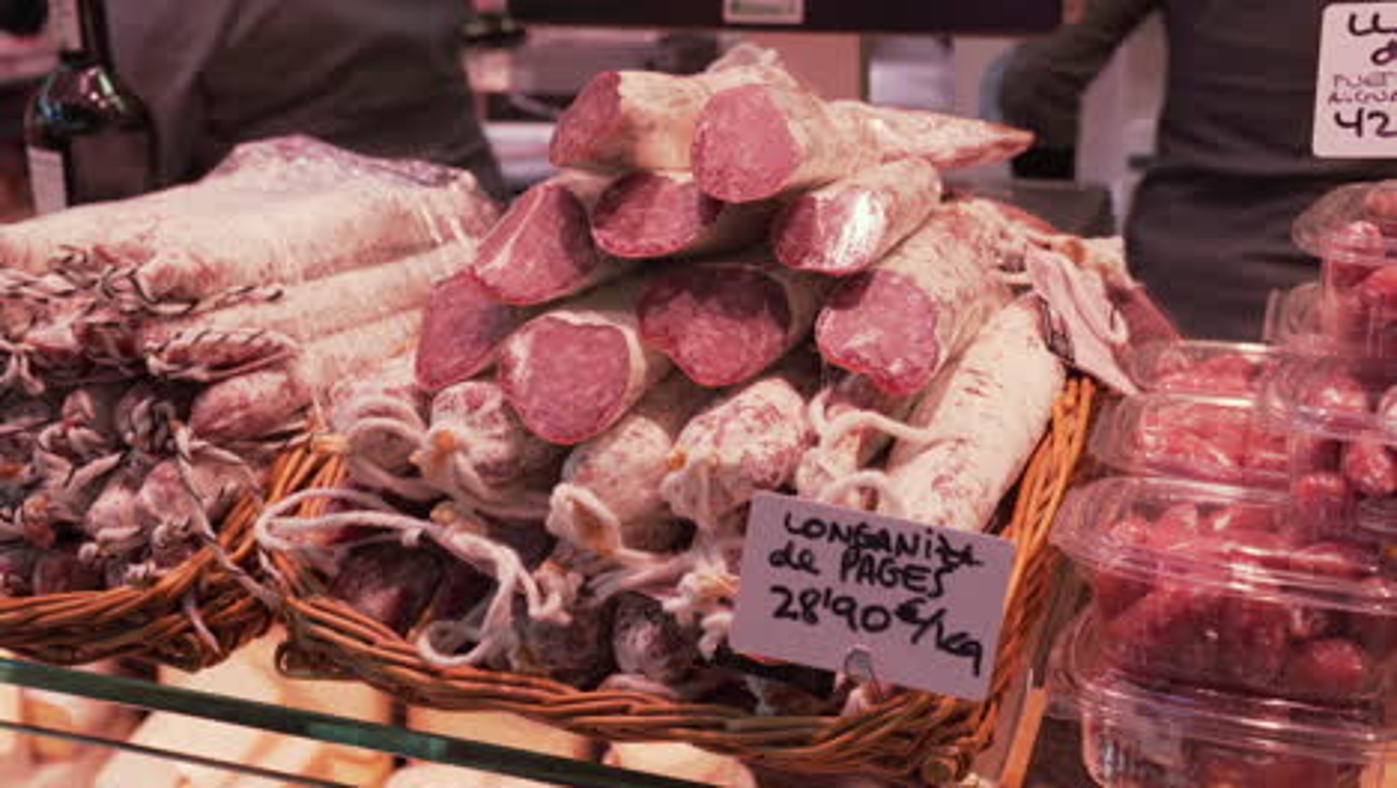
From where this photo was taken, how far away is the clear plastic container at 1192,440?
Options: 27.0 centimeters | 59.1 centimeters | 87.3 centimeters | 39.9 centimeters
87.3 centimeters
Measure the plastic lid at 1207,708 to the price tag sign at 873,595, straight line.
Options: 12.4 centimeters | 7.7 centimeters
12.4 centimeters
How far apart are the cured sausage at 825,141 and the string tied on sausage at 449,538 in real space, point to point?
Options: 71.4 centimeters | 20.5 centimeters | 38.2 centimeters
20.5 centimeters
What distance is the price tag sign at 873,595 from the camera at?
Options: 663.0 centimeters | 75.7 centimeters | 321.6 centimeters | 156.0 centimeters
75.7 centimeters
quick q: the string tied on sausage at 449,538 under 180 centimeters from the cam?
Options: No | Yes
Yes
